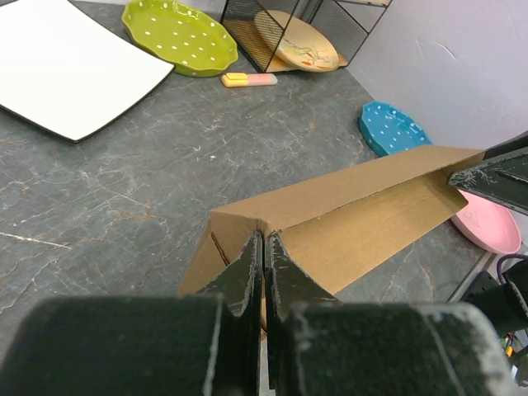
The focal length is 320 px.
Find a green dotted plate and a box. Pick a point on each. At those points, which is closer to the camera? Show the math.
Green dotted plate: pixel (173, 30), depth ≈ 56.3 cm
Box: pixel (343, 220), depth ≈ 22.4 cm
Comparison: 22.4 < 56.3
Answer: box
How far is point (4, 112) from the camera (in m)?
0.354
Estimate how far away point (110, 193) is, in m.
0.354
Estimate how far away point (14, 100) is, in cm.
34.7
